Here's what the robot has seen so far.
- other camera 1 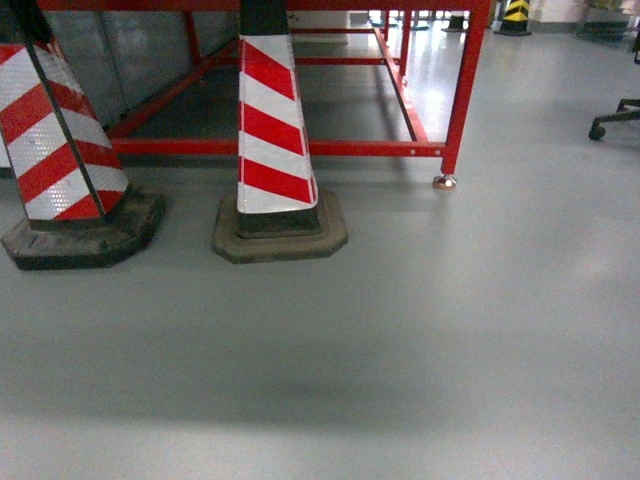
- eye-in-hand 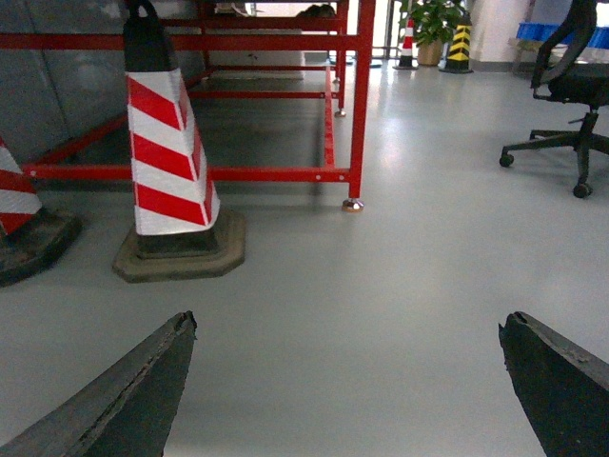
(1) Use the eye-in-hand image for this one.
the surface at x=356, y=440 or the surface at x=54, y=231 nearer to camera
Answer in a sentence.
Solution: The surface at x=356, y=440 is in front.
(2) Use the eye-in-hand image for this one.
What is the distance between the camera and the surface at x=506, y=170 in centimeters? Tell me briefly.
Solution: Roughly 178.2 cm from the viewpoint.
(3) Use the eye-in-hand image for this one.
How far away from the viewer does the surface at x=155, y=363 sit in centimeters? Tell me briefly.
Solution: Looks like 8.3 cm.
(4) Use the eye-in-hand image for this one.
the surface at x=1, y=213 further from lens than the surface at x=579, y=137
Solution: no
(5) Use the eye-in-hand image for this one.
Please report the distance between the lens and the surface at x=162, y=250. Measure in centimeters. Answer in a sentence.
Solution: The camera is 108.3 cm from the surface at x=162, y=250.
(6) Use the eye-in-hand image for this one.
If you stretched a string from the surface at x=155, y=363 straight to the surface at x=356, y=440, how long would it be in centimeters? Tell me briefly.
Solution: About 69.3 cm apart.
